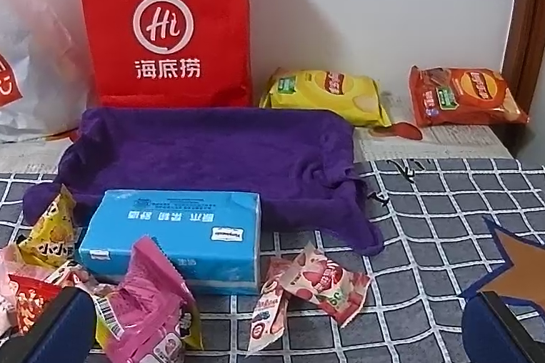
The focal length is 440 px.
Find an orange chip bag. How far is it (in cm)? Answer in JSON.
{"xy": [443, 96], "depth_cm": 66.2}
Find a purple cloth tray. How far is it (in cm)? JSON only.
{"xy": [292, 156], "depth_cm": 56.4}
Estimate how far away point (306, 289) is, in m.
0.364
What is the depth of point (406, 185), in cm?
51.8
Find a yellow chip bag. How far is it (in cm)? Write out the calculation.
Position in the image: (351, 96)
Endpoints: (270, 83), (381, 105)
Size in pixels = √((381 - 270)² + (105 - 83)²) = 113 px
Actual size ≈ 17.0 cm
Depth = focal length × actual size / size in pixels = 440 × 17.0 / 113 = 66.2 cm
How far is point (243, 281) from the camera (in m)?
0.371
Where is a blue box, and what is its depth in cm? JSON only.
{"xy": [208, 231], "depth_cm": 37.2}
